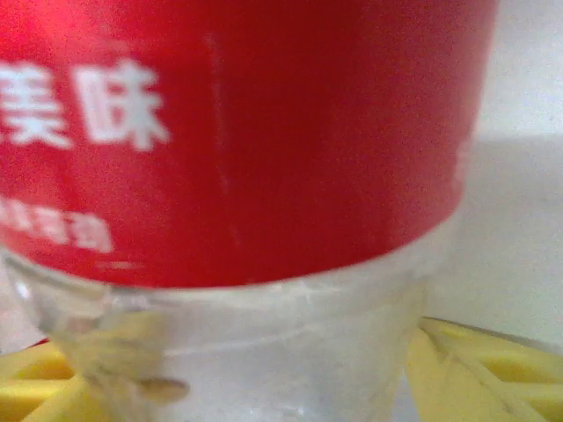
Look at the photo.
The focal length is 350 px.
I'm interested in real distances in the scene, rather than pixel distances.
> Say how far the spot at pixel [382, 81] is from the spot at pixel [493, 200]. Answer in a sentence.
The distance from the spot at pixel [382, 81] to the spot at pixel [493, 200] is 45 millimetres.
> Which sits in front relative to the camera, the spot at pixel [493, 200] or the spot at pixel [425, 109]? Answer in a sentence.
The spot at pixel [493, 200] and the spot at pixel [425, 109] differ in depth, and the closer of them is the spot at pixel [493, 200].
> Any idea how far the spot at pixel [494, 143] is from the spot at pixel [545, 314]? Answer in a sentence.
distance from the spot at pixel [494, 143] to the spot at pixel [545, 314] is roughly 41 millimetres
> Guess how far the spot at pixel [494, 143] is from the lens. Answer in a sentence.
The distance from the camera to the spot at pixel [494, 143] is 66 millimetres.
